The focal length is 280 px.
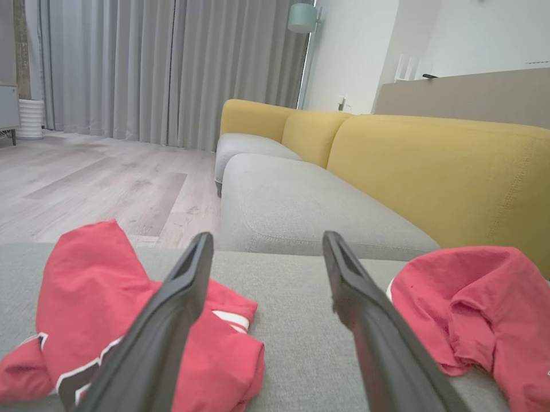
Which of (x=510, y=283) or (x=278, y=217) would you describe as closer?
(x=510, y=283)

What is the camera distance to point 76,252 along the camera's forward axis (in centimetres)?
21.0

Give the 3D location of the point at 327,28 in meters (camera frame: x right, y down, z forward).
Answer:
(0.525, -1.769, 2.842)

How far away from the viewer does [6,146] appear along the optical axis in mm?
2140

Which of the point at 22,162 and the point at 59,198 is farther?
the point at 22,162

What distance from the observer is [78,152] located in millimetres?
2328

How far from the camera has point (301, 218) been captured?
0.696 metres

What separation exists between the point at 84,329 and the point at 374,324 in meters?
0.180

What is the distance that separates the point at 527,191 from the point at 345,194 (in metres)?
0.476

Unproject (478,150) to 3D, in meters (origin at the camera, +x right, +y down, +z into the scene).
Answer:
(0.546, -0.150, 0.764)

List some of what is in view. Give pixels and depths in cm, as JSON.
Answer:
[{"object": "yellow backrest", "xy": [460, 177], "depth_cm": 79.0}]

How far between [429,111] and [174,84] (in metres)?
2.829

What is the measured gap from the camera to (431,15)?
5.759 feet

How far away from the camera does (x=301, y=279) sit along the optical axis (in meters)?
0.381

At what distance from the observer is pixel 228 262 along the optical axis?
15.46 inches

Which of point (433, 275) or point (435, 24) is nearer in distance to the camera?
point (433, 275)

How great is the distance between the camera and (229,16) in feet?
10.365

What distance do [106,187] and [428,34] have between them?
221.0cm
